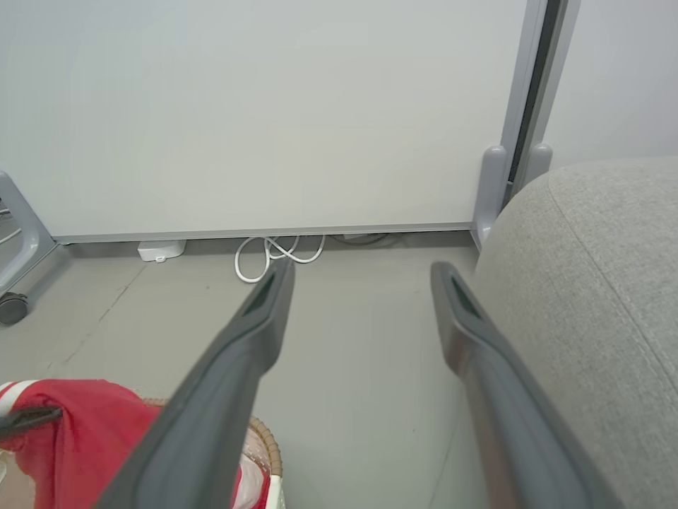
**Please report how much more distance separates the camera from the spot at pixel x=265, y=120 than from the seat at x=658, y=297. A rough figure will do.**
0.41 m

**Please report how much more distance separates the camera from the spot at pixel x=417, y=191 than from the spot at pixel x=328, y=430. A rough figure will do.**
0.17 m

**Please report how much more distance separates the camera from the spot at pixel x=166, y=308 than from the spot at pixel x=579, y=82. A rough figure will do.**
0.20 m

